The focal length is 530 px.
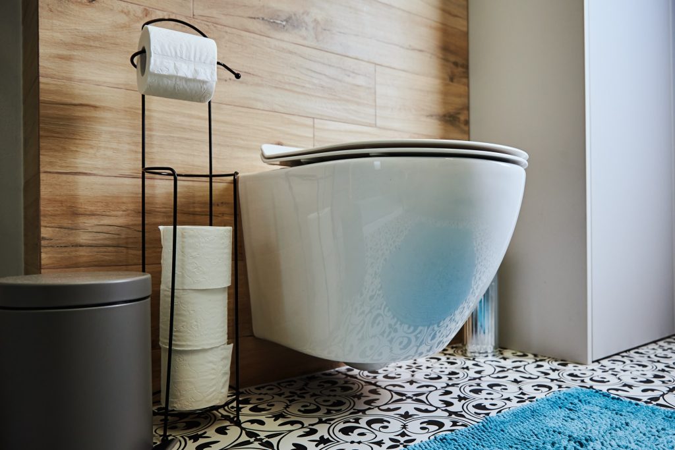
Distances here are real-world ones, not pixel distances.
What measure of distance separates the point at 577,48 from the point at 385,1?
0.56m

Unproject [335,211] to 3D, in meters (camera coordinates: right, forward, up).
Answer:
(0.00, 0.92, 0.02)

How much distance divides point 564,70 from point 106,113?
1.20 meters

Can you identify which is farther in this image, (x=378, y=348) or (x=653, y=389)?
(x=653, y=389)

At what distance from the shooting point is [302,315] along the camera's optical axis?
105cm

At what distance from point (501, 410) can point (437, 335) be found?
0.74 ft

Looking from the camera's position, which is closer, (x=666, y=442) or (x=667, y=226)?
(x=666, y=442)

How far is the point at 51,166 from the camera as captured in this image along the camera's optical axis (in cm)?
102

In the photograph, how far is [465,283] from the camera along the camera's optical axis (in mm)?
963

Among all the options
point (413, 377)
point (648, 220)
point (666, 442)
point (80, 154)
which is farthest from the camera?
point (648, 220)

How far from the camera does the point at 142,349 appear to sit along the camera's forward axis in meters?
0.80

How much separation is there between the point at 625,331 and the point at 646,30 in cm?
95

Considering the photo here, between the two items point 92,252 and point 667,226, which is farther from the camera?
point 667,226

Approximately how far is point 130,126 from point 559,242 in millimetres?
1168

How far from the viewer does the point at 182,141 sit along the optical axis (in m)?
1.18

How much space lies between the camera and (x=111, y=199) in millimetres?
1087

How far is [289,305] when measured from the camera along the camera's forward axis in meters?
1.07

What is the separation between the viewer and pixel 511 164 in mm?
947

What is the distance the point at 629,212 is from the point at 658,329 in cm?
43

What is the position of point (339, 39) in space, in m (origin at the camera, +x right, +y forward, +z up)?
(0.01, 1.45, 0.51)

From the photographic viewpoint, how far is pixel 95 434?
73 centimetres

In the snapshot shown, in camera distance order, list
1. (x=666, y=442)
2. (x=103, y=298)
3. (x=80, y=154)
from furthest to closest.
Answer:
(x=80, y=154)
(x=666, y=442)
(x=103, y=298)

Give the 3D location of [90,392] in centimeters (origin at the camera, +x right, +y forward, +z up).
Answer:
(-34, 72, -23)
